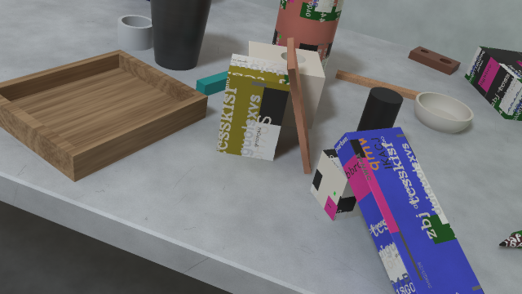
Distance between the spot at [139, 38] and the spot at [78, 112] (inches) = 6.5
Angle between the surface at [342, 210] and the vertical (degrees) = 0
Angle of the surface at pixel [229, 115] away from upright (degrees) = 0
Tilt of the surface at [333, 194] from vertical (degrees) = 0
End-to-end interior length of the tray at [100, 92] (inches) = 5.1
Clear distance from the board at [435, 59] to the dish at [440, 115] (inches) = 5.0
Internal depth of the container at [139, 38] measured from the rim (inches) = 0.8
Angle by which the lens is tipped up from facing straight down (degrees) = 56
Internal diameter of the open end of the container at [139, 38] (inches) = 1.3
